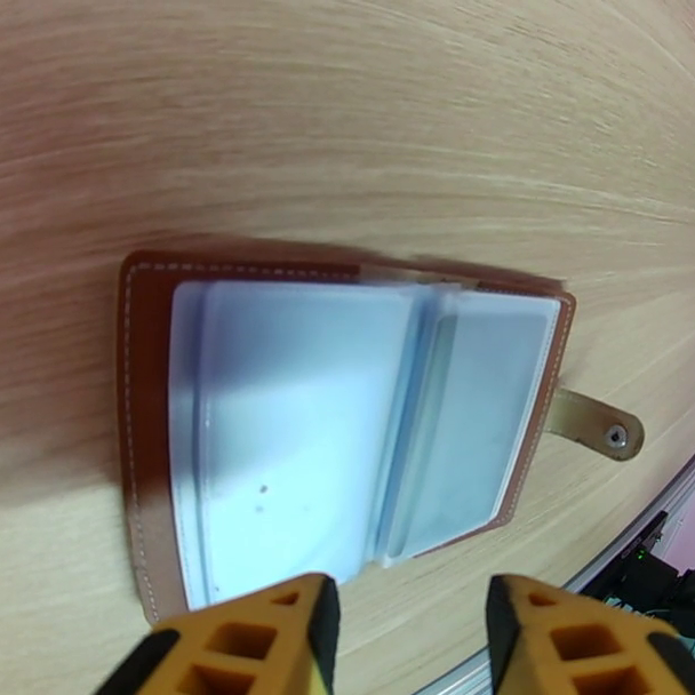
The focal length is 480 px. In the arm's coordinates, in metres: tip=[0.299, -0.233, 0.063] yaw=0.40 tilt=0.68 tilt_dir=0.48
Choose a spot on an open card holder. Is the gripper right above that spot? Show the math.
Open card holder: at (286, 423)
Spot straight below the gripper: (308, 489)
Offset right in the image: about -0.003 m
Offset up in the image: about 0.021 m
Image right, in the arm's axes = (cos(yaw), sin(yaw)) = (cos(0.40), sin(0.40)) = (0.921, 0.389)
Image up, in the arm's axes = (-sin(yaw), cos(yaw)) = (-0.389, 0.921)
Move = offset right * image right + offset up * image up = -0.003 * (0.921, 0.389) + 0.021 * (-0.389, 0.921) = (-0.011, 0.018) m
Target = tip + move = (0.299, -0.233) + (-0.011, 0.018) = (0.288, -0.215) m
Length of the move = sqrt((-0.011)^2 + 0.018^2) = 0.021 m
Lined up (within 0.02 m)? 0.021 >= 0.02, so no
